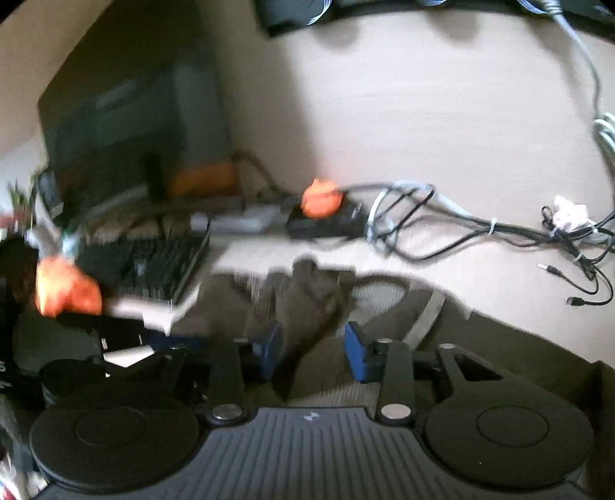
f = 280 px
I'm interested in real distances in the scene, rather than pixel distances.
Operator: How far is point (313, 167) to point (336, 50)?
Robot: 18.0 cm
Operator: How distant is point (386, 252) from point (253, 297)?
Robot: 17.4 cm
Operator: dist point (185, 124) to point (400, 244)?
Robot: 31.8 cm
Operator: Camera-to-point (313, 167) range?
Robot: 41.9 cm
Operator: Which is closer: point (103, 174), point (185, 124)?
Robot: point (185, 124)
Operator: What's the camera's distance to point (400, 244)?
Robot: 36.6 cm
